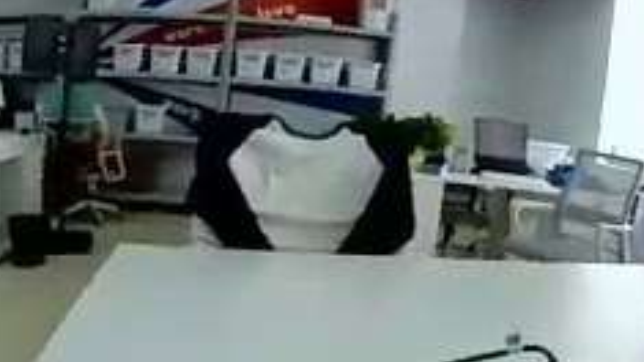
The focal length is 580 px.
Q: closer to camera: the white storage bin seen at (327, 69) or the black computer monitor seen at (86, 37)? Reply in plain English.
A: Comparing how far the white storage bin seen at (327, 69) and the black computer monitor seen at (86, 37) are from the camera, the nearer is the black computer monitor.
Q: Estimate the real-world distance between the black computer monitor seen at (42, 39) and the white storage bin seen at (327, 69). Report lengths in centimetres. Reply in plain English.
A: The Euclidean distance from the black computer monitor seen at (42, 39) to the white storage bin seen at (327, 69) measures 243.4 centimetres.
